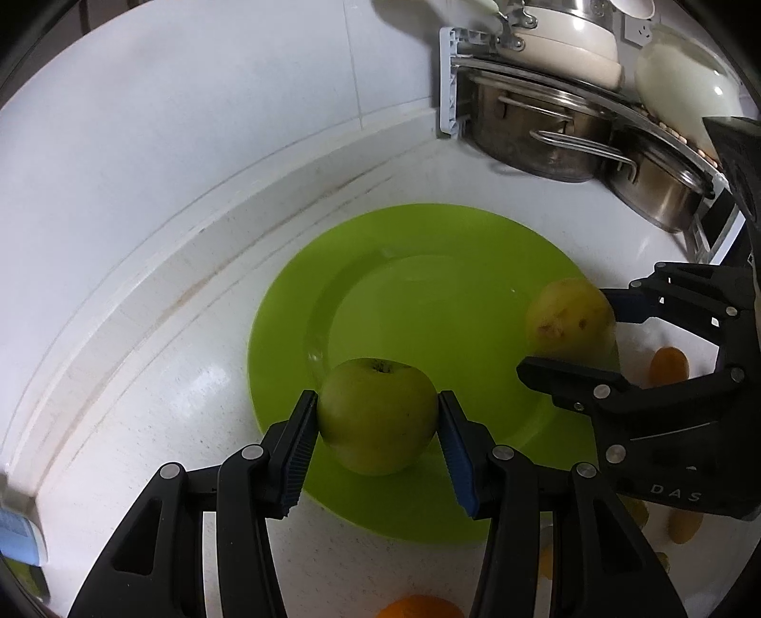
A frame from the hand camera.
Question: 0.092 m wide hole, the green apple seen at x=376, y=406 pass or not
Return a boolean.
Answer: True

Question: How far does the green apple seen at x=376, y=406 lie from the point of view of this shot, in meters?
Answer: It's 0.093 m away.

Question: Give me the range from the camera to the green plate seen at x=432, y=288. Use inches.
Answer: 7.3 in or so.

